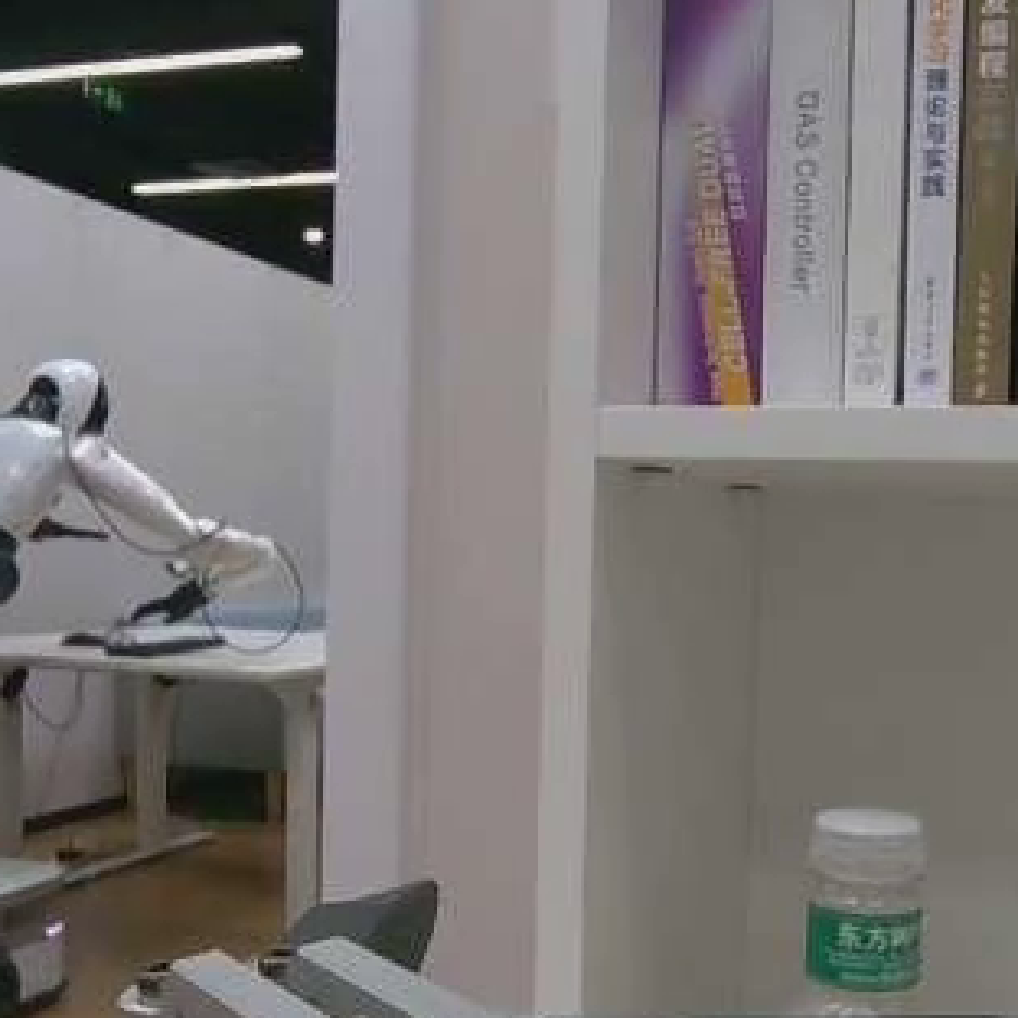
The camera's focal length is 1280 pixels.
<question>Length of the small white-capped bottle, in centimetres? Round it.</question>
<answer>6 cm</answer>
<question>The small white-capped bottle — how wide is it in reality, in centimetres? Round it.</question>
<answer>4 cm</answer>
